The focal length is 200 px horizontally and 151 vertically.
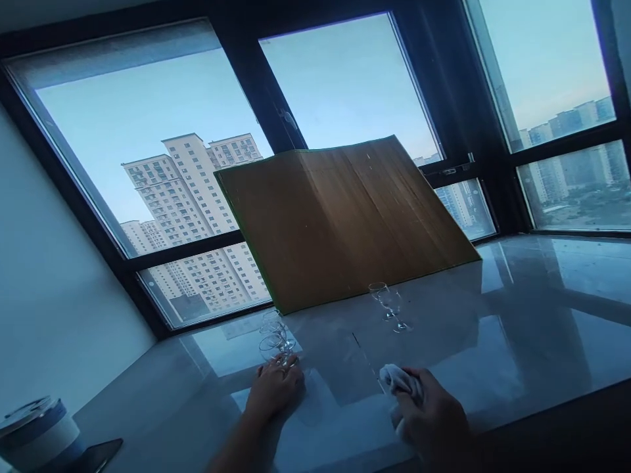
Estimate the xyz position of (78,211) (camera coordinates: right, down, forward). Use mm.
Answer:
(-994, -138, 839)

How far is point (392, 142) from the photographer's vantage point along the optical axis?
95.0cm

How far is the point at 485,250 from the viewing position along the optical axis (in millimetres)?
1125

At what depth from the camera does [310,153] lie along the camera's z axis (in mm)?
862

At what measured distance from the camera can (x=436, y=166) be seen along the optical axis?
968mm

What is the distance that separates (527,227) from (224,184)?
1428 mm

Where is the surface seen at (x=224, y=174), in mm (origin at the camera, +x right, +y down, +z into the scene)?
(-383, -347, 851)

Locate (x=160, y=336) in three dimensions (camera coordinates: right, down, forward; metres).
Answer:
(-0.719, 0.614, 0.931)

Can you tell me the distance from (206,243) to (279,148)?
614 millimetres

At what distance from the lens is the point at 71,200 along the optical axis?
82.6 centimetres

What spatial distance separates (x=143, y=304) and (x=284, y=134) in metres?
1.189

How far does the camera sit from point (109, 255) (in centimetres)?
88.4

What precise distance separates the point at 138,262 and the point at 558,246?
193.0 centimetres

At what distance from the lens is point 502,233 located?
1064 mm

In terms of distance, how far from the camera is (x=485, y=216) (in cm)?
106.4

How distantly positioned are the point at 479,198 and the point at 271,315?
123.5 centimetres

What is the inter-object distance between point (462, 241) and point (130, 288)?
4.886ft

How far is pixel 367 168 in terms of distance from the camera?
0.903 meters
